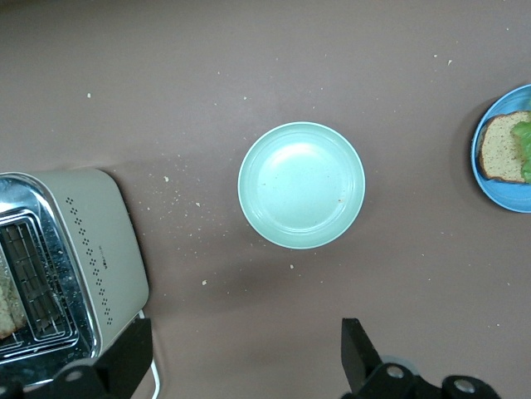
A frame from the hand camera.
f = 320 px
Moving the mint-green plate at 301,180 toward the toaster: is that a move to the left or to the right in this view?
left

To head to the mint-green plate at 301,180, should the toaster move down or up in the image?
up

